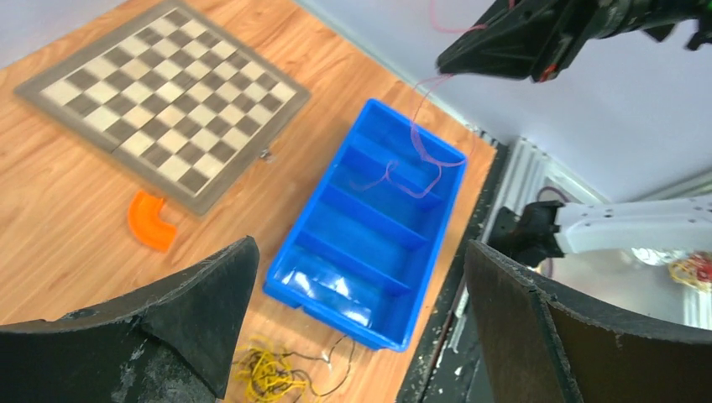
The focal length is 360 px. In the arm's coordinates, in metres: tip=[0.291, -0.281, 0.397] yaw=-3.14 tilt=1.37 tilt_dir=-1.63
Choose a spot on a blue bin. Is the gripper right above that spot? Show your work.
Blue bin: at (395, 340)
Going straight down, the gripper lands at: (268, 344)
Error right in the picture ≈ 0.157 m
Error up in the picture ≈ 0.006 m
Picture right, in the arm's axes = (cos(yaw), sin(yaw)) = (cos(-3.14), sin(-3.14)) = (-1.000, -0.002)
Picture up, in the arm's axes = (-sin(yaw), cos(yaw)) = (0.002, -1.000)
Move = error right × picture right + error up × picture up = 0.157 × (-1.000, -0.002) + 0.006 × (0.002, -1.000) = (-0.157, -0.006) m
New position = tip + move = (0.291, -0.281) + (-0.157, -0.006) = (0.134, -0.287) m
Distance to move = √((-0.157)² + (-0.006)²) = 0.157 m
Lined up (within 0.02 m)? 0.157 ≥ 0.02, so no
